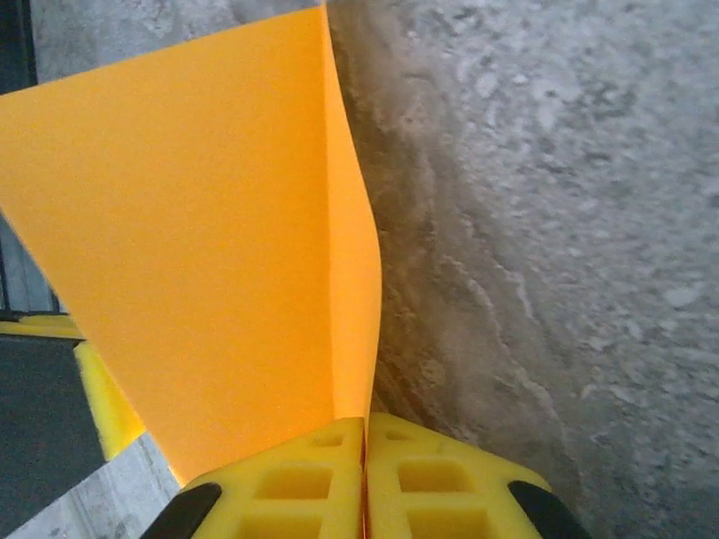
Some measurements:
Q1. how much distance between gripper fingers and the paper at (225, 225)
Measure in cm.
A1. 5.5 centimeters

